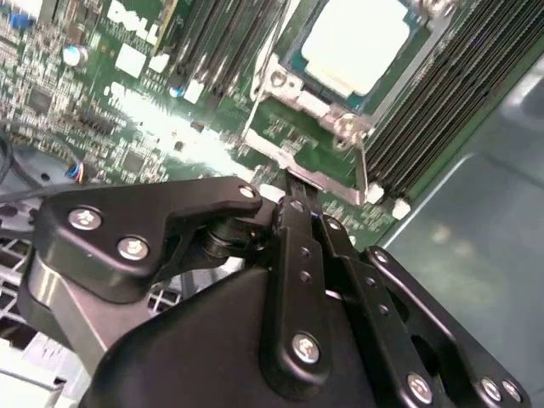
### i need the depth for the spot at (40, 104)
Roughly 7.4 inches

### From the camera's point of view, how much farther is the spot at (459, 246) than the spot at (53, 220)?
Roughly 4.2 inches

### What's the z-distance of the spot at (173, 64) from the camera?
Roughly 6.6 inches

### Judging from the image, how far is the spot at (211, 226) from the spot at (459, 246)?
Roughly 5.2 inches

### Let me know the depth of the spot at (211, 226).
Roughly 4.2 inches

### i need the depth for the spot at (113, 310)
Roughly 2.6 inches

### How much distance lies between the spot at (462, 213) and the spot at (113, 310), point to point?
Roughly 7.0 inches

